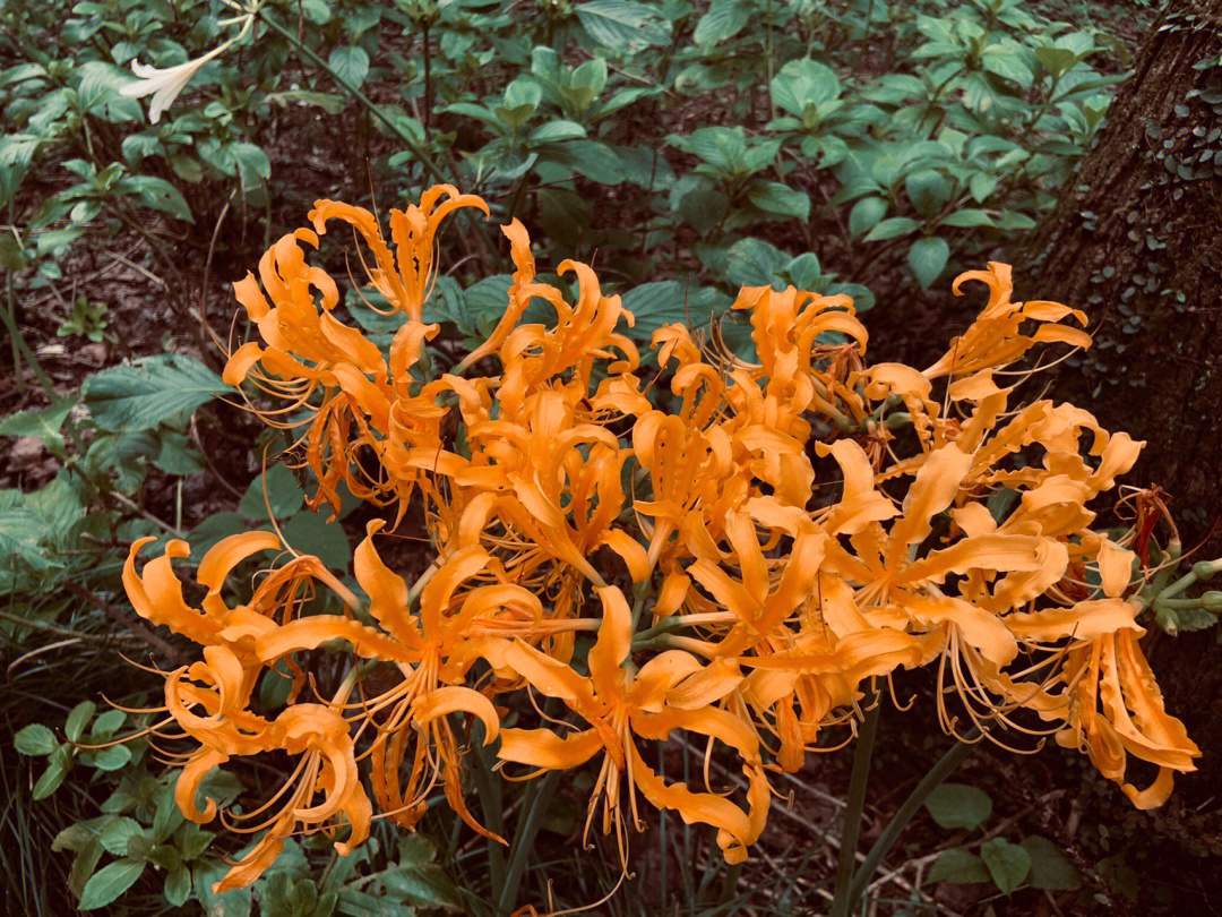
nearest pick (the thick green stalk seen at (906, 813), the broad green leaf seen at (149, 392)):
the thick green stalk
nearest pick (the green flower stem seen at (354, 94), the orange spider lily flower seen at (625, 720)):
the orange spider lily flower
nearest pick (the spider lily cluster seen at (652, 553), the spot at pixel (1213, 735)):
the spider lily cluster seen at (652, 553)
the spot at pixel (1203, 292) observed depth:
76cm
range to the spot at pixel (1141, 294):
79cm
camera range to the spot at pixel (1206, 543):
76cm
